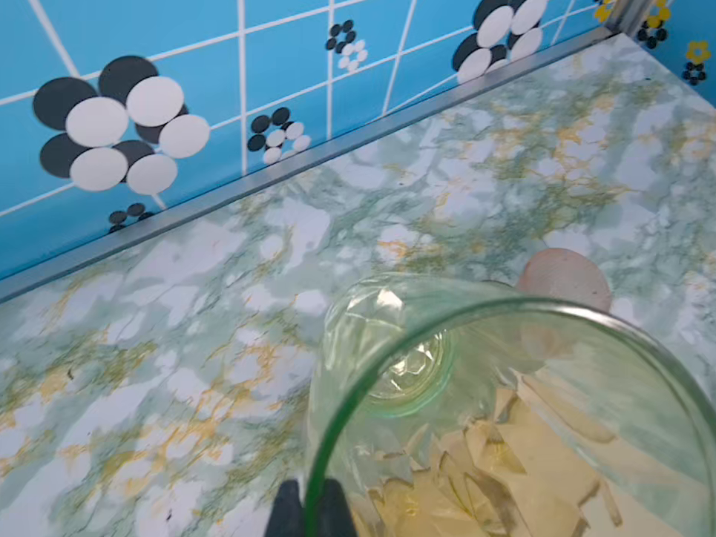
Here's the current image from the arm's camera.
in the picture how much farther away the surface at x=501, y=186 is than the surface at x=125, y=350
roughly 145 millimeters
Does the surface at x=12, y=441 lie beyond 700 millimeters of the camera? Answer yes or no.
no
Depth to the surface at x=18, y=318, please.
roughly 473 millimeters
